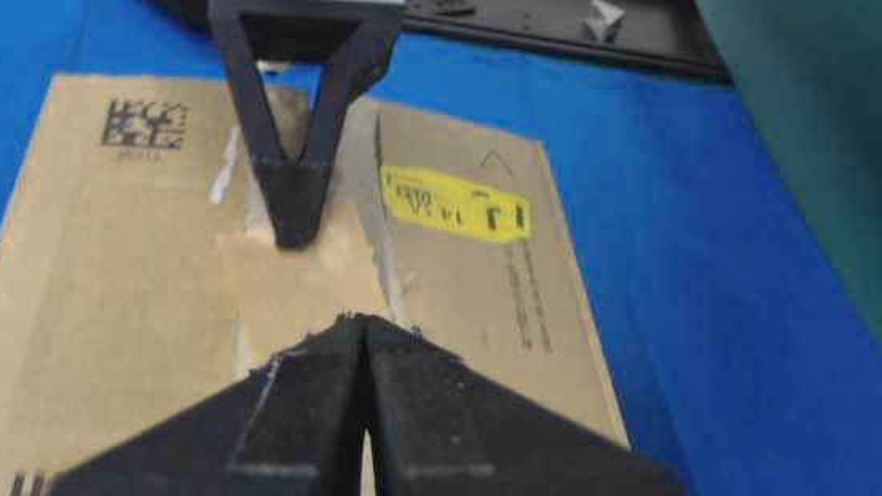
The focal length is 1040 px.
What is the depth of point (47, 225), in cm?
35.4
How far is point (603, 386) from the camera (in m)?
0.35
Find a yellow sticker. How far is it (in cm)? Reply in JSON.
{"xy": [429, 198], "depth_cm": 40.1}
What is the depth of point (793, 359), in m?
0.55
